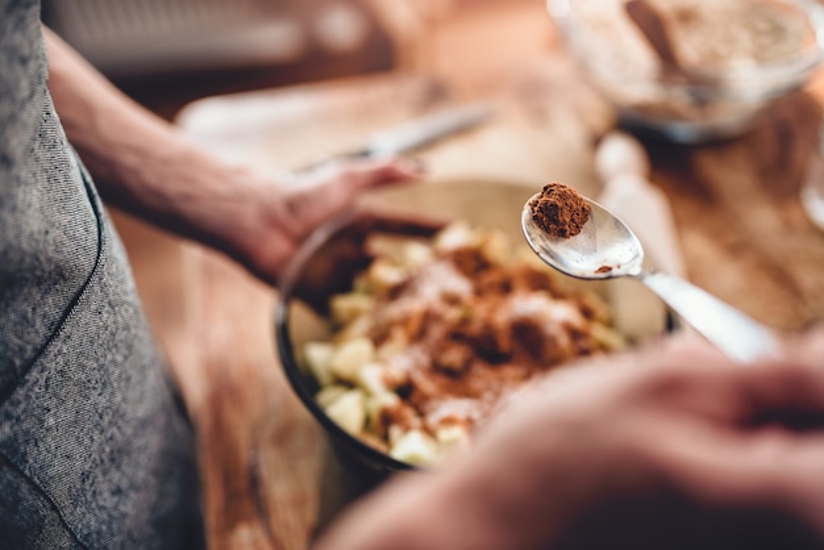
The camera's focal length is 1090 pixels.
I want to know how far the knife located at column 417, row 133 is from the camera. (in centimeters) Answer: 73.7 centimeters
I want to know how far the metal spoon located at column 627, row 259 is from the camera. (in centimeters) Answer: 44.1 centimeters
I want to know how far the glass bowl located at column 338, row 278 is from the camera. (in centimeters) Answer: 61.6 centimeters
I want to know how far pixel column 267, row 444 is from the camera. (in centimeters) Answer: 58.1 centimeters
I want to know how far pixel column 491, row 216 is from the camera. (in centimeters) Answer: 64.2 centimeters
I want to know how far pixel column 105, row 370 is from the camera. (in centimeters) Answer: 45.3 centimeters
